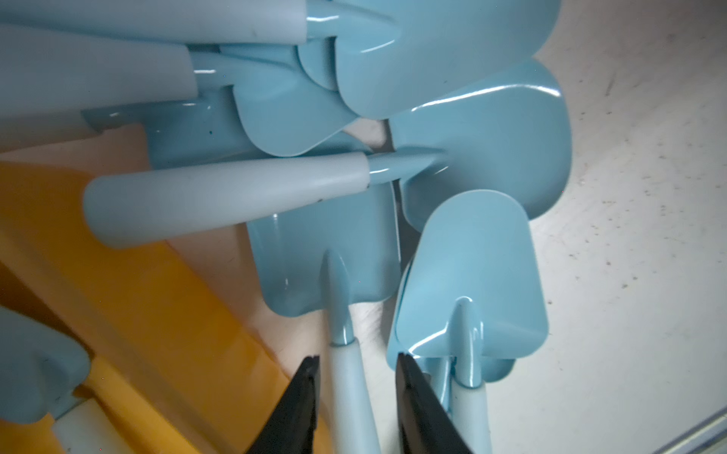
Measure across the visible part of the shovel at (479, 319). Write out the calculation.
True span: about 7.5 cm
Edges: (401, 289), (541, 344)
Span in pixels = sqrt((541 - 401)^2 + (344 - 289)^2) = 150 px
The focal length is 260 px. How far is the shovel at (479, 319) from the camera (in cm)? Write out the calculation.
Distance from the camera = focal length * true span / span in pixels = 260 * 7.5 / 150 = 13.0 cm
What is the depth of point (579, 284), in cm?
14.5
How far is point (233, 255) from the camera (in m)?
0.138
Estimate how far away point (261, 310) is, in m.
0.145
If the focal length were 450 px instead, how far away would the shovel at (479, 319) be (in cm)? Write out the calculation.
Distance from the camera = focal length * true span / span in pixels = 450 * 7.5 / 150 = 22.5 cm
